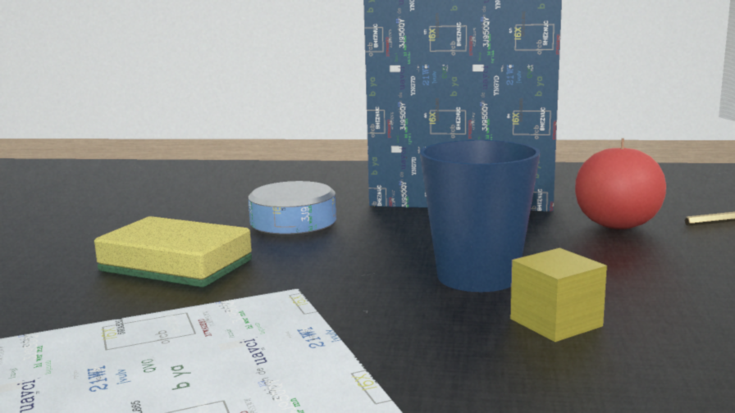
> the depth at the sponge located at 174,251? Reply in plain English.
In camera coordinates, the sponge located at 174,251 has a depth of 60.6cm.
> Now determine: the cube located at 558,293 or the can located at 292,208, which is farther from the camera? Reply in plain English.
In terms of distance to the camera, between the cube located at 558,293 and the can located at 292,208 the larger belongs to the can.
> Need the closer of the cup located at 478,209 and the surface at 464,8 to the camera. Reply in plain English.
Measured from the camera, the closer of the cup located at 478,209 and the surface at 464,8 is the cup located at 478,209.
